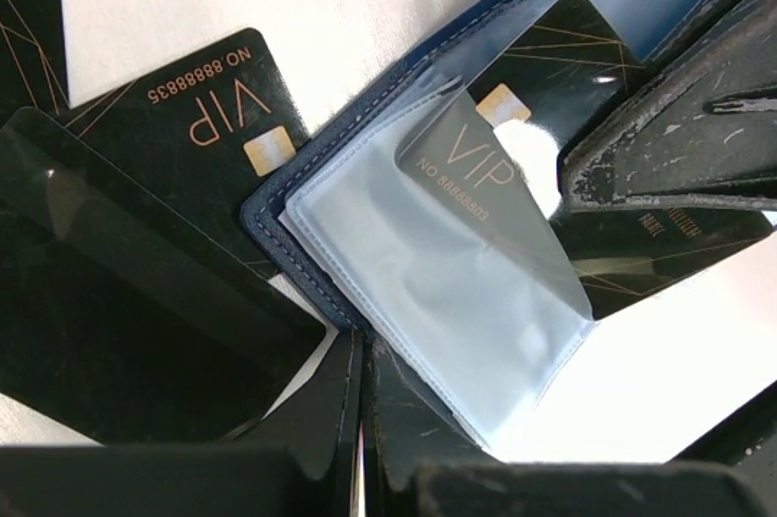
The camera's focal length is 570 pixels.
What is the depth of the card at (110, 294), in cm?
12.5
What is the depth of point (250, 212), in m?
0.132
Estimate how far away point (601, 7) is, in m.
0.146
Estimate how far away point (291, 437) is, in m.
0.082
